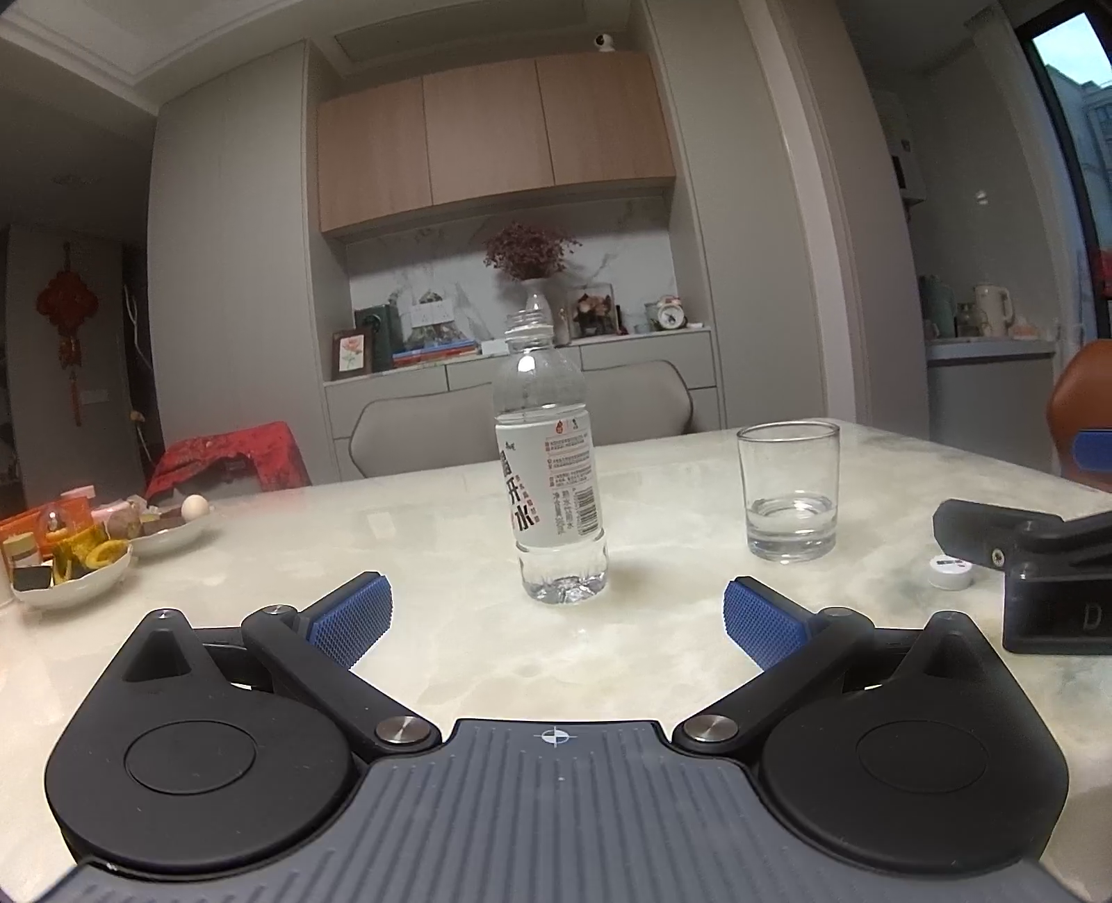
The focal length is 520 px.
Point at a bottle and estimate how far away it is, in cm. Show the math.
Position in the image: (542, 421)
Edges: (528, 310), (565, 602)
Span in pixels = √((565 - 528)² + (602 - 310)²) = 294 px
Actual span ≈ 17.7 cm
Distance = focal length × actual span / span in pixels = 520 × 17.7 / 294 = 31.3 cm
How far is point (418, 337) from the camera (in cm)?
188.3
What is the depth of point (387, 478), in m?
0.86
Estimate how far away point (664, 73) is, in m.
1.41
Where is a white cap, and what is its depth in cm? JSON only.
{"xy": [947, 572], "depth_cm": 22.8}
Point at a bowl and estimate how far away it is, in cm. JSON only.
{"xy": [167, 540], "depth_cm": 49.7}
